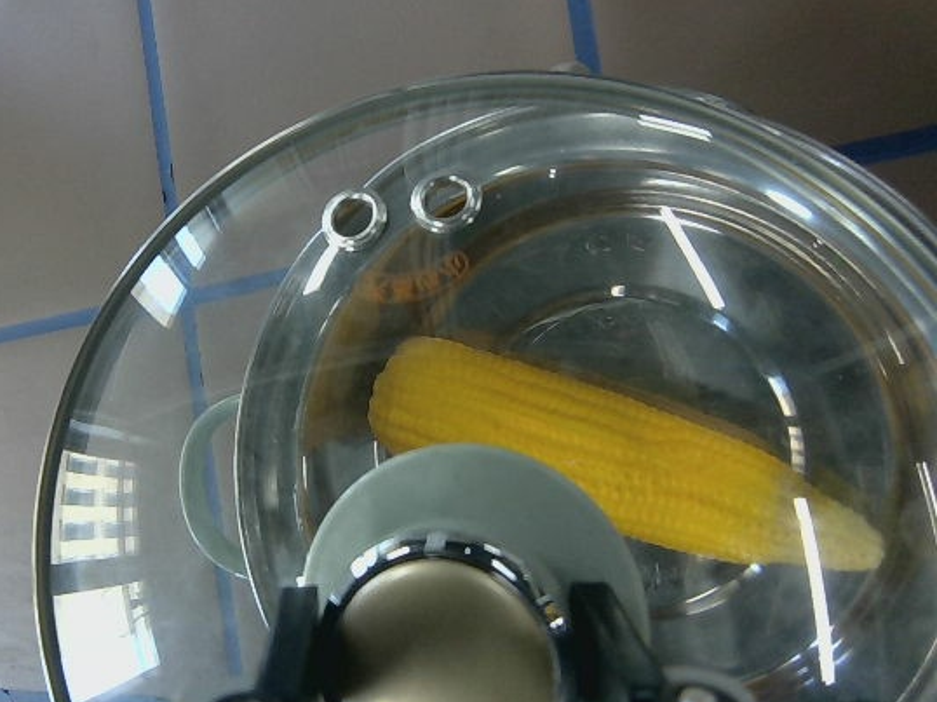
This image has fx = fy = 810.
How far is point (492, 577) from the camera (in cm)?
13.1
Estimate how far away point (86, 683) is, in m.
0.221
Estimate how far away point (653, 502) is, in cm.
22.9
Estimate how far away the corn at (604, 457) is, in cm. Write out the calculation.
Physical size ≈ 13.8 cm
Endpoints: (373, 387), (882, 542)
Size in the image = √((882 − 373)² + (542 − 387)²) = 532 px
Distance from the camera = focal length × physical size ÷ size in the image = 810 × 13.8 ÷ 532 = 21.0 cm
